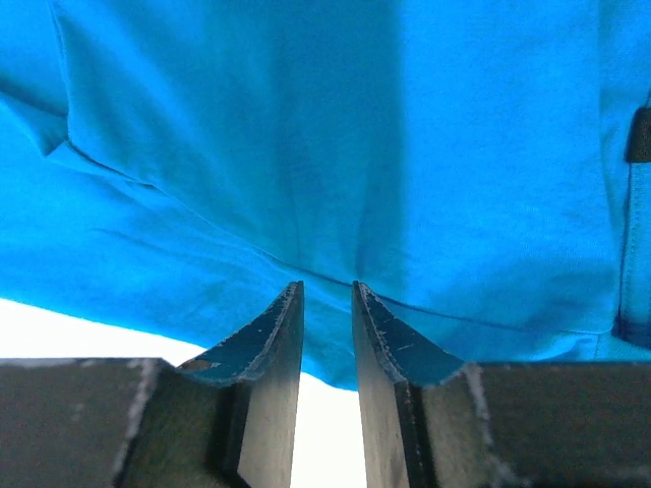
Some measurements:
As seen in the photo, which lies farther from the camera: the point at (492, 66) or the point at (130, 165)?
Answer:
point at (130, 165)
How much distance separates the camera from the hem at (478, 315), in millimeters? No need to be exact.
Answer:
152
Find the real distance, not the image one, between the hem at (478, 315) and the point at (94, 78). (Unit: millimeters) No need to be exact.
Answer:
165
Is the point at (94, 78) more than 60 mm from where the picture was taken? (Y/N)
Answer:
Y
Report the point-to-point distance between the point at (341, 218) and the point at (308, 86). (Unit: millimeters) No need to be exact.
Answer:
48
Say how far the point at (492, 66) is from the point at (101, 96). (Unit: millimeters) No need to be exact.
Answer:
134
